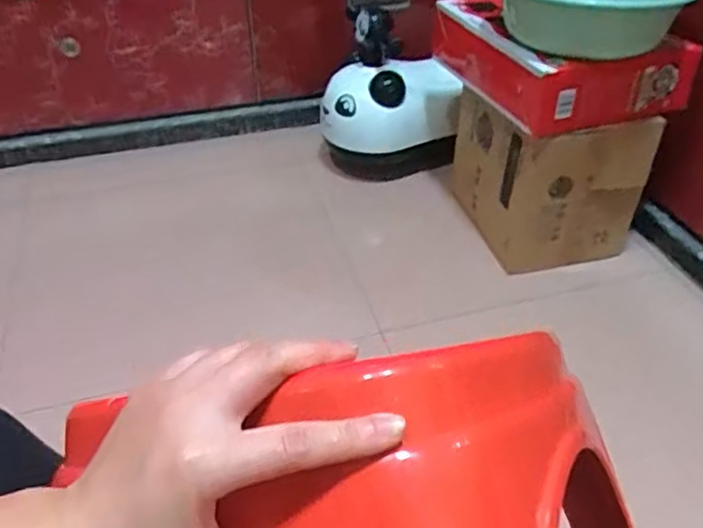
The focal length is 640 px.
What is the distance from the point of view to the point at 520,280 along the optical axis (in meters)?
1.173

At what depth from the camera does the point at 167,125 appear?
158.0 centimetres

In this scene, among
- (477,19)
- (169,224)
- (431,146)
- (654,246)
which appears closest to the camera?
(477,19)

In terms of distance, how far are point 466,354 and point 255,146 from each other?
4.180 feet

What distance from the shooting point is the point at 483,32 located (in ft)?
3.413

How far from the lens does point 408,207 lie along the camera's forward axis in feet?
4.759

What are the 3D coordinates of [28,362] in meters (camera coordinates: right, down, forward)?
(-0.811, 0.248, 1.604)

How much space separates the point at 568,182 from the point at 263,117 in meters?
0.824

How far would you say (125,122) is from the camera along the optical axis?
1538 mm

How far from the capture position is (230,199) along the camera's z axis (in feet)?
4.859

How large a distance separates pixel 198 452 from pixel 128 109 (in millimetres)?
1546

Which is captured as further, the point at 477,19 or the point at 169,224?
the point at 169,224

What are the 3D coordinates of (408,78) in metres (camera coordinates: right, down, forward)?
(0.114, -0.375, 1.290)

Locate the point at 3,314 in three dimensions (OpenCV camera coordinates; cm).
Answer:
(-83.5, 12.2, 153.4)

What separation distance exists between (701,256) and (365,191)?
0.691 meters

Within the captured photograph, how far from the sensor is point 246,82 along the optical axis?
1516 mm

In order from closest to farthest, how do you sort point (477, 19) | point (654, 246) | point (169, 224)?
point (477, 19), point (654, 246), point (169, 224)

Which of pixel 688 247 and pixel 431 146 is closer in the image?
pixel 688 247

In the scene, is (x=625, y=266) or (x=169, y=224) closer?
(x=625, y=266)

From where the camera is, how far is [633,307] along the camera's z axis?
1.107m

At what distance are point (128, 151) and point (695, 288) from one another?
1279 millimetres

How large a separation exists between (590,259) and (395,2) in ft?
2.383

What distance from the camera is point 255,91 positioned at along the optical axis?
1.542 meters
